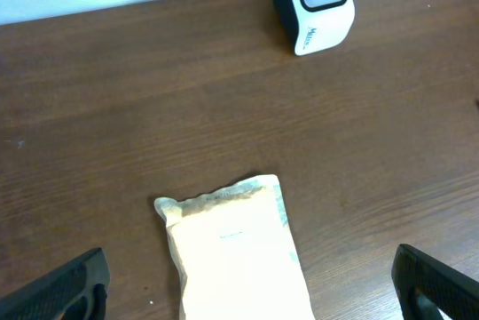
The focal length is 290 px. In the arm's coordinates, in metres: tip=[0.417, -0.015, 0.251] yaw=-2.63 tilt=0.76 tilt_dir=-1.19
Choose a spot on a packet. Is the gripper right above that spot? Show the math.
Packet: pixel (231, 240)
Where the gripper would land: (222, 251)
Offset right in the picture ≈ 0.009 m
Offset up in the picture ≈ 0.012 m
Picture right, in the arm's axes = (cos(yaw), sin(yaw)) = (cos(-2.63), sin(-2.63)) = (-0.872, -0.490)
Picture up, in the arm's axes = (-sin(yaw), cos(yaw)) = (0.490, -0.872)
Move = offset right * picture right + offset up * picture up = 0.009 * (-0.872, -0.490) + 0.012 * (0.490, -0.872) = (-0.002, -0.015) m
Goal = tip + move = (0.417, -0.015) + (-0.002, -0.015) = (0.415, -0.030) m
Distance to move = sqrt((-0.002)^2 + (-0.015)^2) = 0.015 m
Lined up (within 0.02 m)? 0.015 < 0.02, so yes
